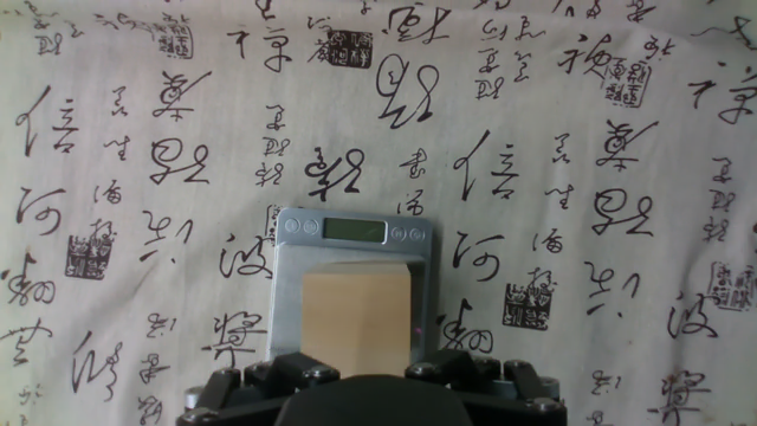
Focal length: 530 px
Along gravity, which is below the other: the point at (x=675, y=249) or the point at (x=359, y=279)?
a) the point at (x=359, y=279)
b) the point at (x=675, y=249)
b
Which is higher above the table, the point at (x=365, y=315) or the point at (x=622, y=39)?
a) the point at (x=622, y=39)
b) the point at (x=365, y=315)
b
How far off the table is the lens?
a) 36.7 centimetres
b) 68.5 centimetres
a
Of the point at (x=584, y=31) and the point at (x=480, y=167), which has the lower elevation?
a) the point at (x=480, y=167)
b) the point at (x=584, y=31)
a
